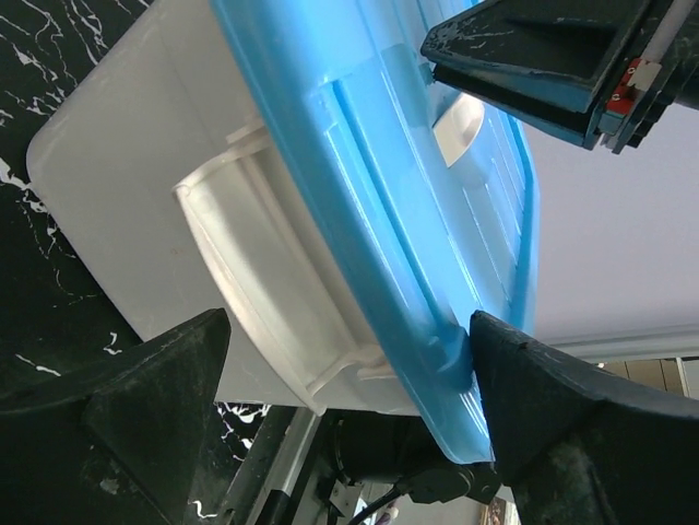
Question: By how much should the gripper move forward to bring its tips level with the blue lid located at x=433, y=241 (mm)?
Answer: Around 22 mm.

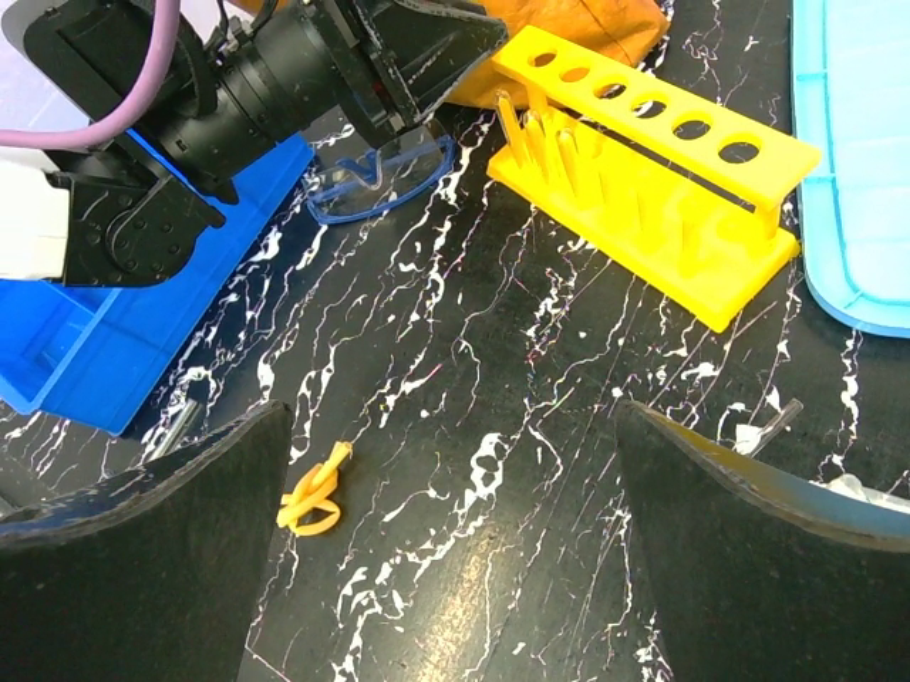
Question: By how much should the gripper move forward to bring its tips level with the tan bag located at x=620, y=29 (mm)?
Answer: Around 399 mm.

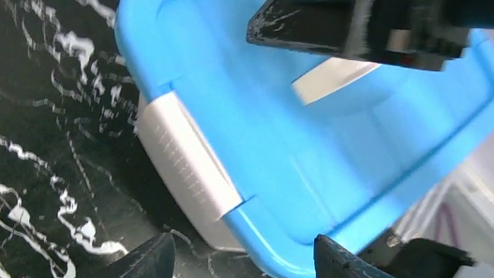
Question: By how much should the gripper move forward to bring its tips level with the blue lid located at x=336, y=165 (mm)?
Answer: Around 108 mm.

